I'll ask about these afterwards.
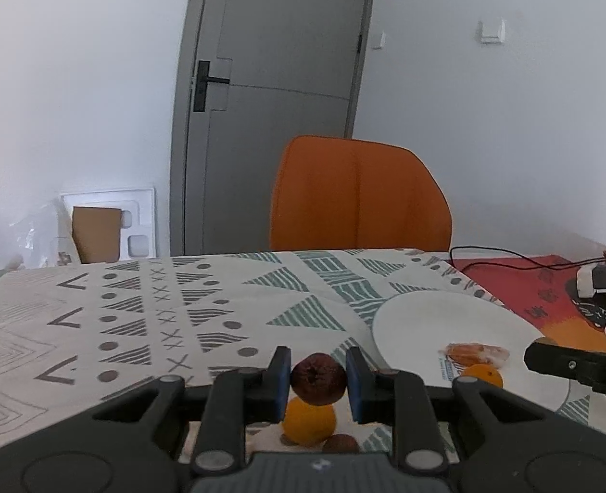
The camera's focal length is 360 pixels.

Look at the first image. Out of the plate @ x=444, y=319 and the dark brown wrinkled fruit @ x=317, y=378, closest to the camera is the dark brown wrinkled fruit.
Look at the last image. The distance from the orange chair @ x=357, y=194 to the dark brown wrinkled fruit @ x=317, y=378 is 740 mm.
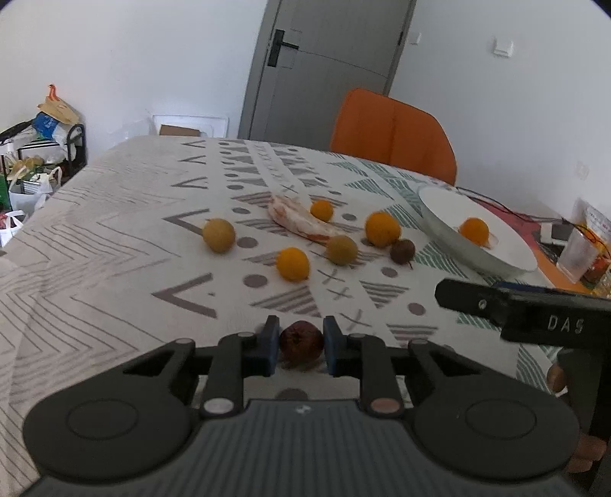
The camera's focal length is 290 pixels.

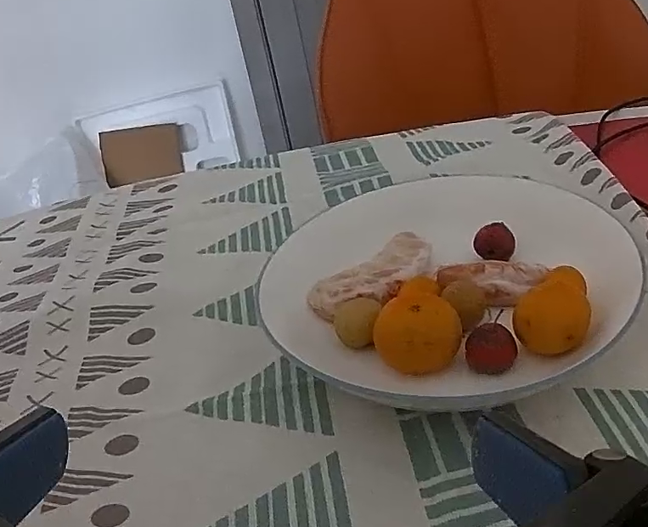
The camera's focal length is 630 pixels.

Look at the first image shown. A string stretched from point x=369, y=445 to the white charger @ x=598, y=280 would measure 577 mm.
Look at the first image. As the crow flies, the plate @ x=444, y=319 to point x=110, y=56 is 1580 mm.
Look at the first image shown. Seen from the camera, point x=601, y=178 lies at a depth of 637 mm.
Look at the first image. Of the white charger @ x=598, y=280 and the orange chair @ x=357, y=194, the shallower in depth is the white charger.
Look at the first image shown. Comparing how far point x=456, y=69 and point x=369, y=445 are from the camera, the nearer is point x=369, y=445.
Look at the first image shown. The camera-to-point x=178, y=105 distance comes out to 1404 mm.
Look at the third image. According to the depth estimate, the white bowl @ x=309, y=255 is 375 mm from the camera.
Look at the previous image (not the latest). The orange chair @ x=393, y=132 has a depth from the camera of 811 mm.
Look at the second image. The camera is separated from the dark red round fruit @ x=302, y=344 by 128 mm.
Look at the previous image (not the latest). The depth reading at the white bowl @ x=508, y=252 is 346 mm.
